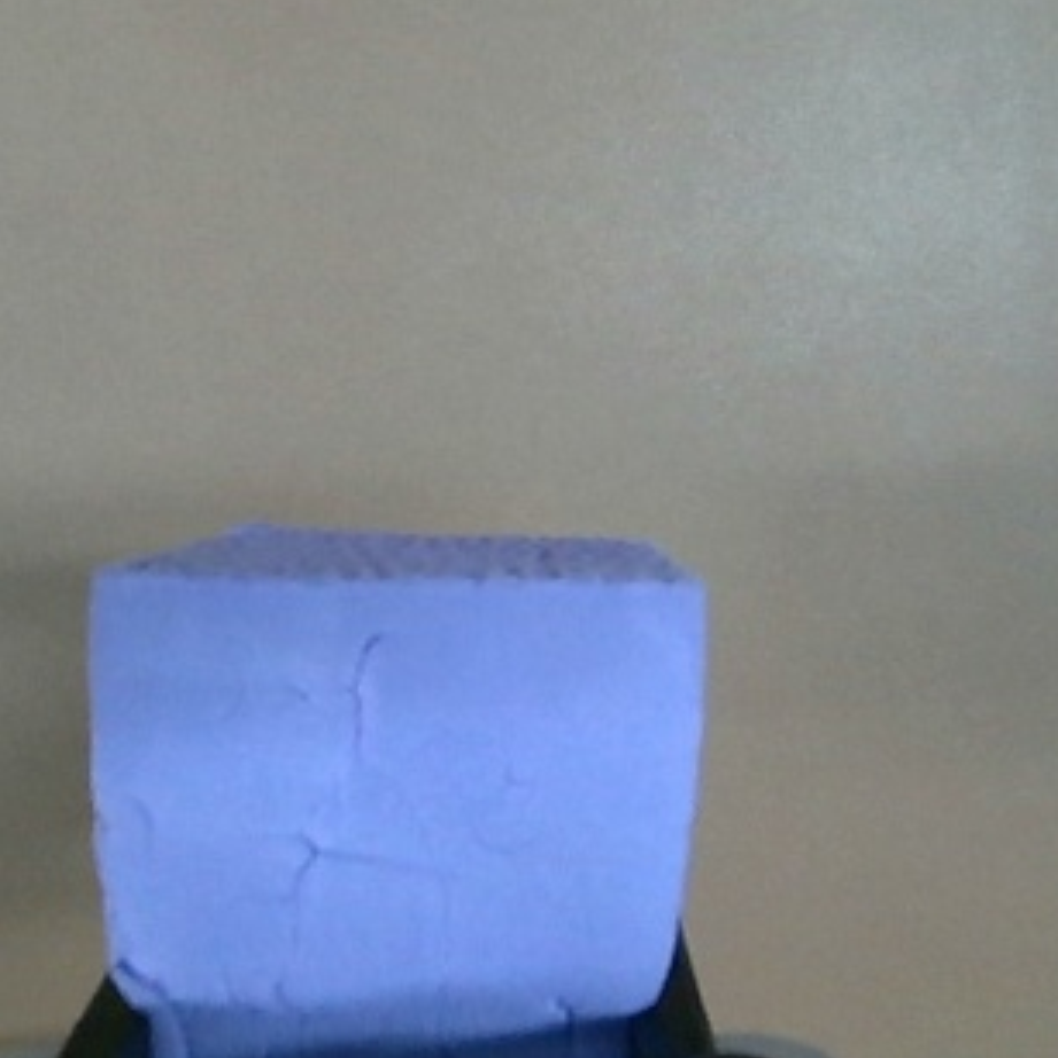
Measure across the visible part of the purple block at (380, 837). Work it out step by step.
Real size: about 5.5 cm
Edges: (98, 837), (687, 837)
Apparent size = 687 - 98 = 589 px
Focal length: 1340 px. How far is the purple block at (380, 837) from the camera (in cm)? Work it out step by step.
Distance = focal length * real size / apparent size = 1340 * 5.5 / 589 = 12.5 cm
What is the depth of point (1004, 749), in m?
0.36
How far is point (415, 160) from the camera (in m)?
0.34
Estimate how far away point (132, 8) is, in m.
0.34
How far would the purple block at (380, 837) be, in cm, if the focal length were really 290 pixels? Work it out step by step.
Distance = focal length * real size / apparent size = 290 * 5.5 / 589 = 2.7 cm
